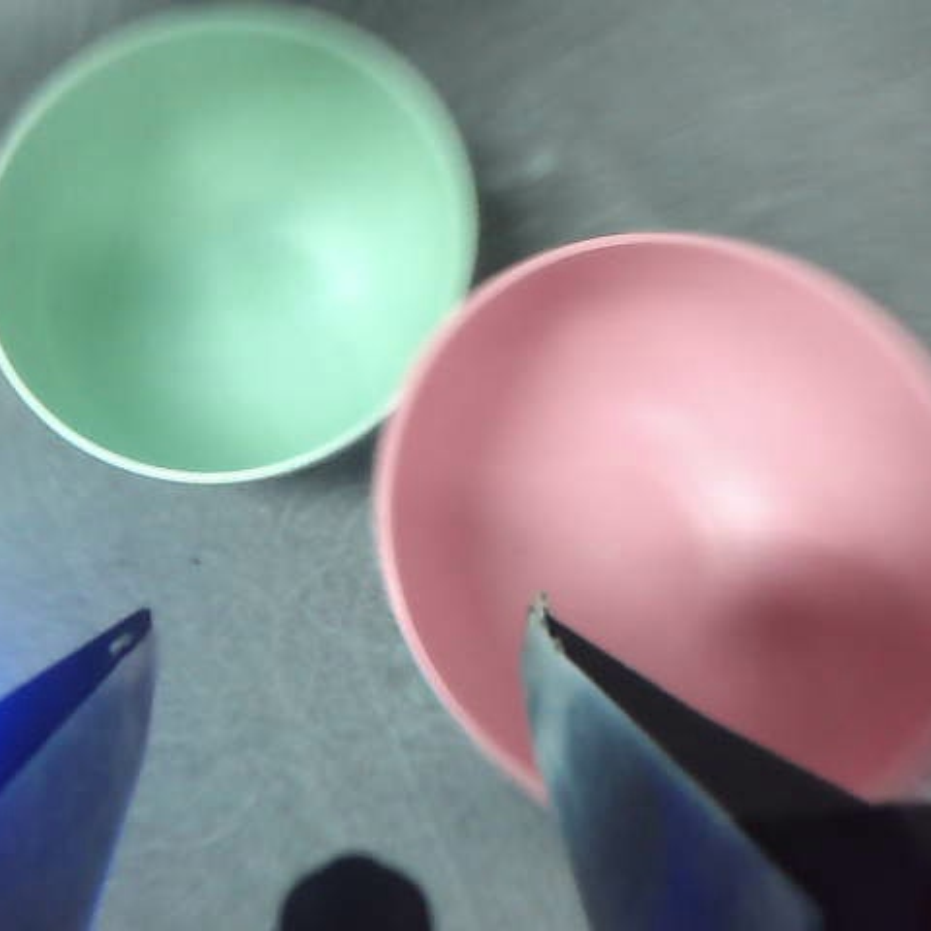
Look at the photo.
### Is the gripper to the left of the green bowl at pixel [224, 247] in the image?
No.

### How far does the hand have to reach forward to get level with the green bowl?
22.5cm.

